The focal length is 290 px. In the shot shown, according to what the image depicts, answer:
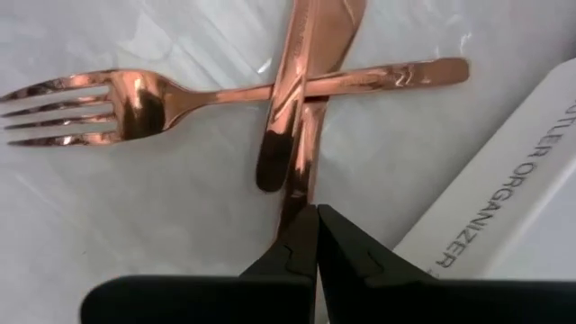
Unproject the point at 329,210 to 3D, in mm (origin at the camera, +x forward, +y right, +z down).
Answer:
(99, 14, 16)

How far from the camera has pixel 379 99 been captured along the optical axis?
0.428ft

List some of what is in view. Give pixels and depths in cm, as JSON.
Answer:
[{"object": "fork", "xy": [136, 103], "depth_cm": 10.6}, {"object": "knife", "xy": [301, 90], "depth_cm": 11.6}]

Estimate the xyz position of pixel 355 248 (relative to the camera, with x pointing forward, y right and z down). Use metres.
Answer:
(0.069, 0.016, 0.021)

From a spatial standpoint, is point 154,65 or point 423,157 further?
point 423,157

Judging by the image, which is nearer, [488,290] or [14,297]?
[488,290]

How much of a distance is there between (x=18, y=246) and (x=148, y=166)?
0.05m

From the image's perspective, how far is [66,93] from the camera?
101mm

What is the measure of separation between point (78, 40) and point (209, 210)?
0.249 ft

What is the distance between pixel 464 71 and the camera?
0.432ft

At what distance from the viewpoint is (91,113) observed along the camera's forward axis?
104mm

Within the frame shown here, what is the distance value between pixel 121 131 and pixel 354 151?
3.71 inches

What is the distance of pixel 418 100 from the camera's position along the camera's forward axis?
135 mm

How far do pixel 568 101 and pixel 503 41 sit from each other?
48 millimetres

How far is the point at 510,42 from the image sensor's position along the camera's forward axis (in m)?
0.14

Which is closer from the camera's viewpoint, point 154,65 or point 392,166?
point 154,65

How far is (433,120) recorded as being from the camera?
0.14m

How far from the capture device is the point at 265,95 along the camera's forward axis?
0.12 metres
